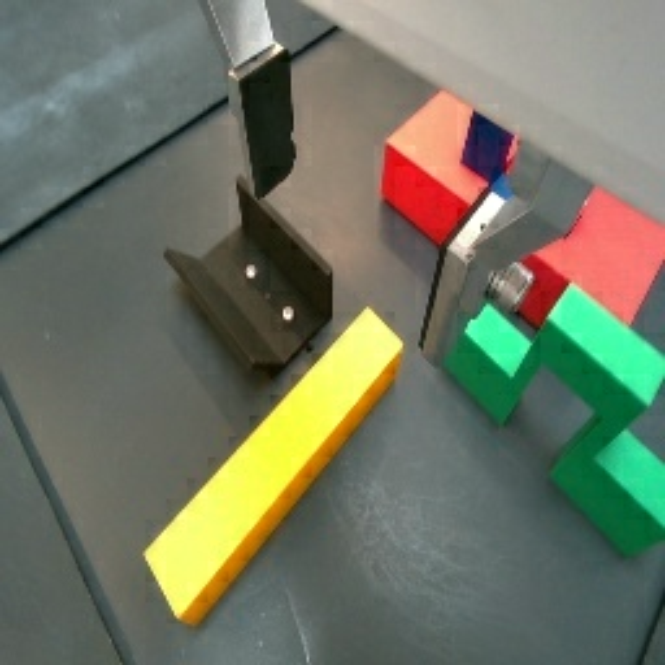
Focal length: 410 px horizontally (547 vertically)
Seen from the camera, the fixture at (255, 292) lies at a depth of 36.5 centimeters.
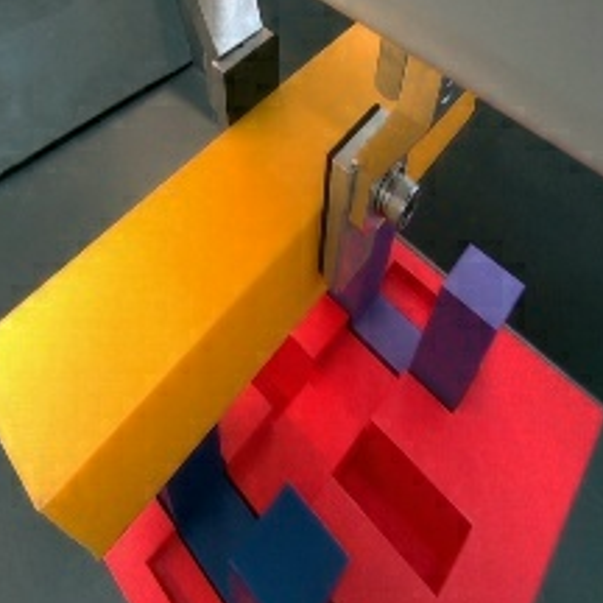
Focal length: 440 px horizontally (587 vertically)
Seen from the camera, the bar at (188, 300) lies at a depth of 10.0 centimeters.
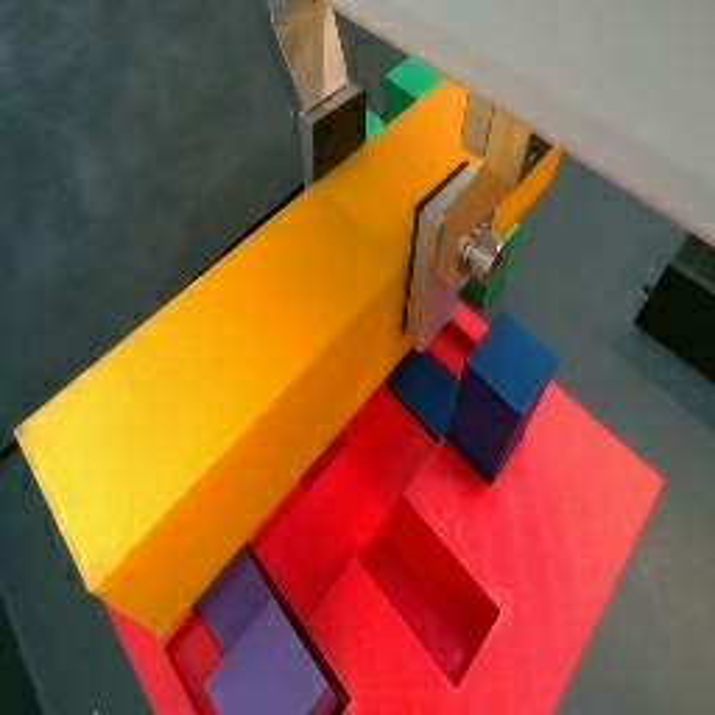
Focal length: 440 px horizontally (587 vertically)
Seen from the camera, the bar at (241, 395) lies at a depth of 9.8 centimeters.
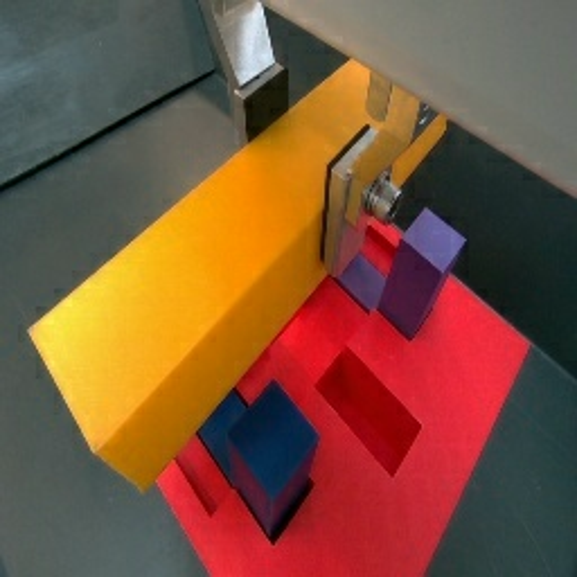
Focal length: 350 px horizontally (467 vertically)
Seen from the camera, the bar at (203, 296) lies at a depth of 10.1 centimeters.
